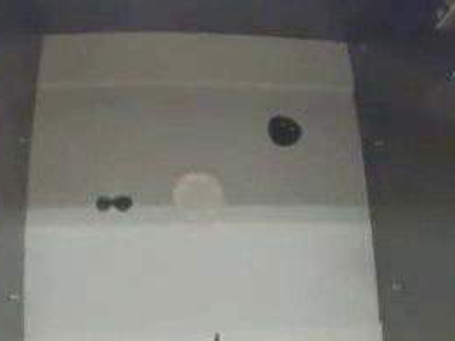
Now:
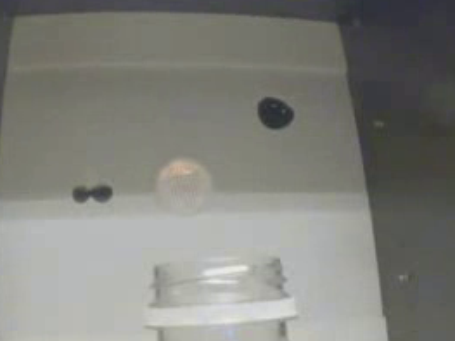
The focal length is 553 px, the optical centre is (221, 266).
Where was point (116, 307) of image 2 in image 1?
[133, 308]
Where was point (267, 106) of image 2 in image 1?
[277, 124]
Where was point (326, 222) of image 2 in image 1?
[329, 234]
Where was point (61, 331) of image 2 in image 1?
[83, 327]
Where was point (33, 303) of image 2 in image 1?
[59, 302]
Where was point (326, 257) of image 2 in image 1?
[328, 266]
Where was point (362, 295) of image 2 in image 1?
[361, 301]
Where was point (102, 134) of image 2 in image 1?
[125, 148]
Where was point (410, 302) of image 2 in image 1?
[402, 309]
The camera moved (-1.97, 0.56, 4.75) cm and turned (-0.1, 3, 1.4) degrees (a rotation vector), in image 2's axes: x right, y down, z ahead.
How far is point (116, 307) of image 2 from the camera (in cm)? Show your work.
Match in image 1: (133, 308)
Lens distortion: too large to triangulate
Depth ≈ 47.6 cm
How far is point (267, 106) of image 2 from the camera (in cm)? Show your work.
Match in image 1: (277, 124)
Lens distortion: too large to triangulate
Depth ≈ 54.9 cm
